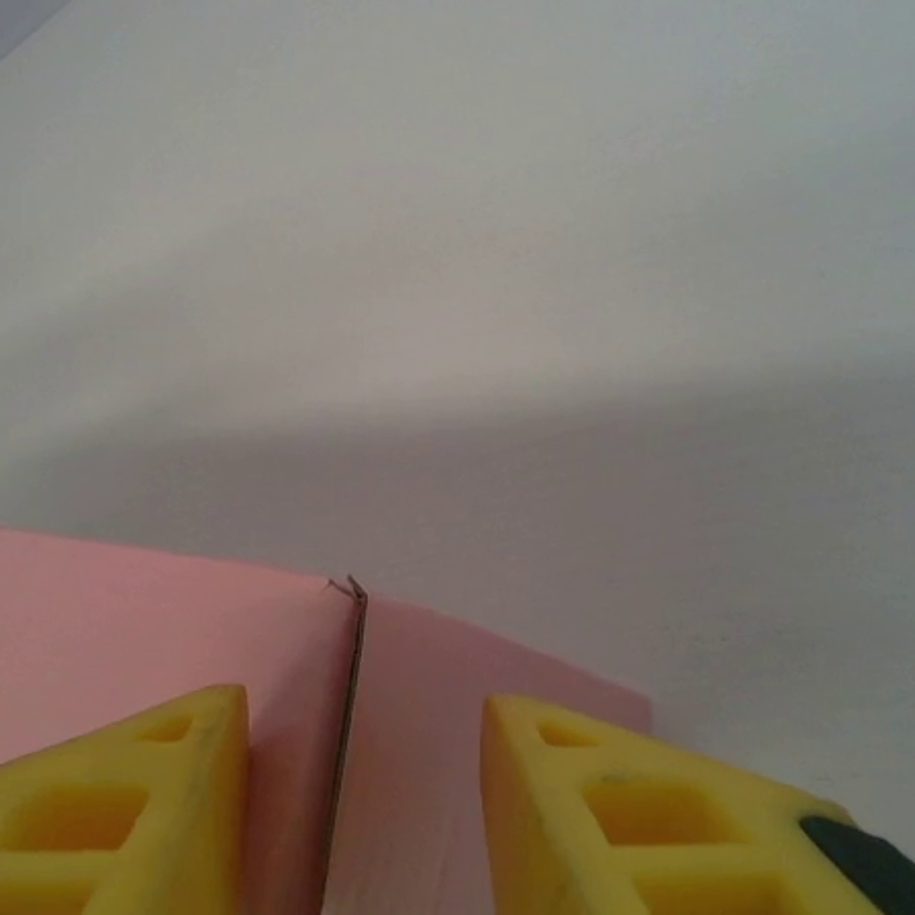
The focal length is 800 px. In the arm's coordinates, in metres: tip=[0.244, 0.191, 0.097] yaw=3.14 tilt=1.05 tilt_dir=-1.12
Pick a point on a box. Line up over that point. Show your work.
Box: at (125, 640)
Spot straight below the gripper: (651, 753)
Error right in the image ≈ -0.044 m
Error up in the image ≈ 0.014 m
Image right, in the arm's axes = (cos(yaw), sin(yaw)) = (cos(3.14), sin(3.14)) = (-1.000, 0.002)
Image up, in the arm's axes = (-sin(yaw), cos(yaw)) = (-0.002, -1.000)
Move = error right × image right + error up × image up = -0.044 × (-1.000, 0.002) + 0.014 × (-0.002, -1.000) = (0.044, -0.014) m
Target = tip + move = (0.244, 0.191) + (0.044, -0.014) = (0.288, 0.177) m
Length of the move = √(0.044² + (-0.014)²) = 0.046 m
Already lined up (within 0.02 m)? 0.046 ≥ 0.02, so no
